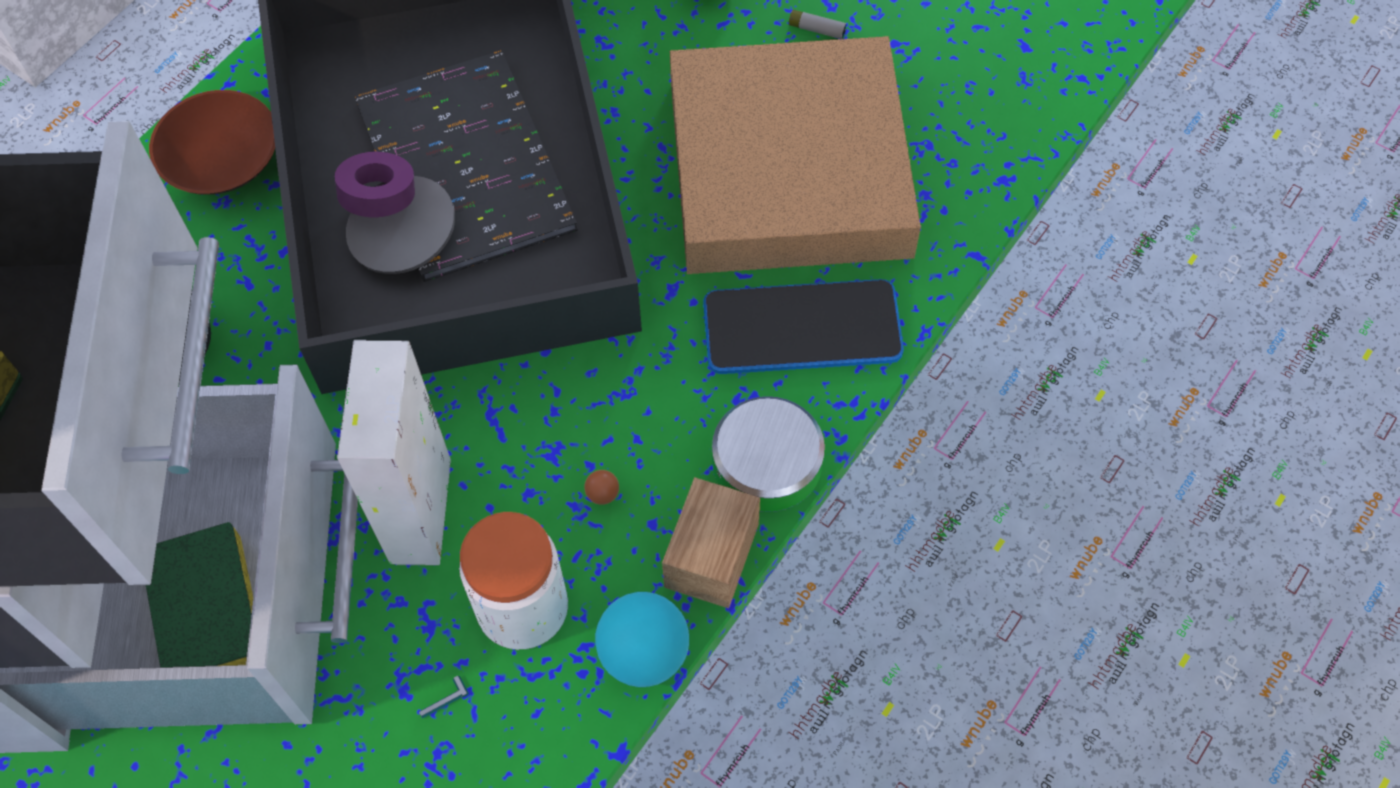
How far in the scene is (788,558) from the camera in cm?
213.0

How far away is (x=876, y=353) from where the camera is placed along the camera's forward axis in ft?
4.149

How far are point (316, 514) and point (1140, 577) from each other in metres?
1.295

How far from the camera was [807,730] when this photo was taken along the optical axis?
202.2 centimetres

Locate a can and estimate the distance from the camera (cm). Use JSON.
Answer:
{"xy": [769, 451], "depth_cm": 119.6}

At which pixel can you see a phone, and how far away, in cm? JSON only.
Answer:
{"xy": [802, 326], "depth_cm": 127.7}

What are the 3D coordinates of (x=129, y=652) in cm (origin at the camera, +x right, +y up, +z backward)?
(-41.4, -18.8, -115.4)

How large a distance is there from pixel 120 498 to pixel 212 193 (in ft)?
1.773

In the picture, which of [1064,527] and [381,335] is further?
[1064,527]

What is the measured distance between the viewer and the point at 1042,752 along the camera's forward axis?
6.580ft

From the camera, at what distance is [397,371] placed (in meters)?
1.056

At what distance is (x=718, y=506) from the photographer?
3.797 feet

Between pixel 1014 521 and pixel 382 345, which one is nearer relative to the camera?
pixel 382 345

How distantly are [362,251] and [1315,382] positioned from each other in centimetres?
148.5

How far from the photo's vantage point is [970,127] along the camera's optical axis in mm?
1376

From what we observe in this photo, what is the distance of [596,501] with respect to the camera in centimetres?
120.0

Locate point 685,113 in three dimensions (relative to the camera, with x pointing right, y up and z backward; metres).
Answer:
(-0.012, 0.234, -1.327)

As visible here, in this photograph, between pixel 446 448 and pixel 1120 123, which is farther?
pixel 1120 123

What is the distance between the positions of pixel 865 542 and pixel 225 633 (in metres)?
1.154
